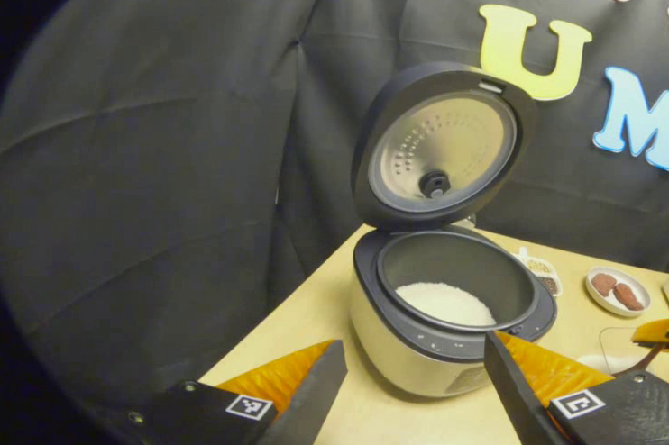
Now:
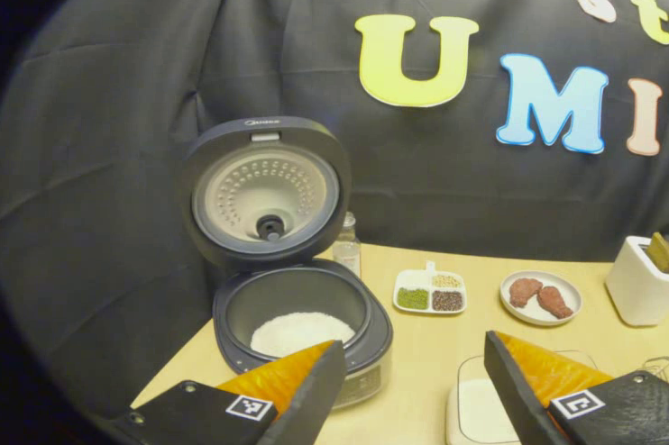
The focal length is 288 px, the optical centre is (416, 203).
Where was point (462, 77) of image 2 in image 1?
[575, 79]
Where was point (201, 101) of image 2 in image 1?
[303, 52]
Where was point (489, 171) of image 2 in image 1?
[580, 171]
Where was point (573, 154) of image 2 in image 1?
[652, 168]
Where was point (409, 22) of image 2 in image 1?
[531, 18]
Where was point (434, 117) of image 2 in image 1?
[541, 111]
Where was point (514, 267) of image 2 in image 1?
[593, 262]
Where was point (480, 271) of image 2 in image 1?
[565, 262]
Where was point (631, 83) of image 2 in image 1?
out of view
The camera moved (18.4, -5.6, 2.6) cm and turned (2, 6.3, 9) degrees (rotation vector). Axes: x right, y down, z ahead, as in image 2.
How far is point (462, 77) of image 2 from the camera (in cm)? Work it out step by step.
Same point in image 1: (575, 79)
Lens distortion: too large to triangulate
Depth by eye ≈ 70.8 cm
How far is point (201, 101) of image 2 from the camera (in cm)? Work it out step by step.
Same point in image 1: (303, 52)
Lens distortion: too large to triangulate
Depth by eye ≈ 69.6 cm
